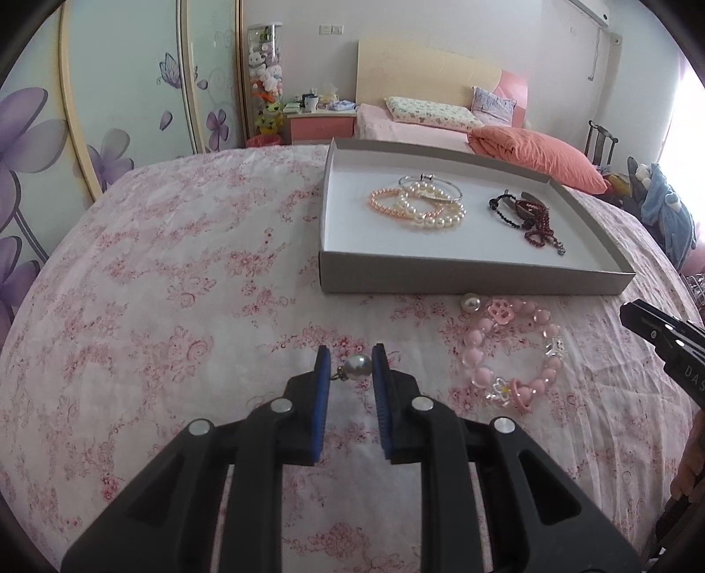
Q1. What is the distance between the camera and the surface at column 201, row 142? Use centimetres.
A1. The surface at column 201, row 142 sits about 113.7 centimetres away.

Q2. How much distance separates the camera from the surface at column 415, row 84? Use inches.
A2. 62.3 inches, roughly.

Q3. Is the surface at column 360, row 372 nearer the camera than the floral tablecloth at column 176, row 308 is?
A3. Yes.

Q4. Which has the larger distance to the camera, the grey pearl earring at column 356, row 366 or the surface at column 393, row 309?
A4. The surface at column 393, row 309 is more distant.

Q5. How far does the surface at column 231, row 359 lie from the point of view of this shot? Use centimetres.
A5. 13.8 centimetres or so.

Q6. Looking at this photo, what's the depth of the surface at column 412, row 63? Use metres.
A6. It's roughly 1.457 metres from the lens.

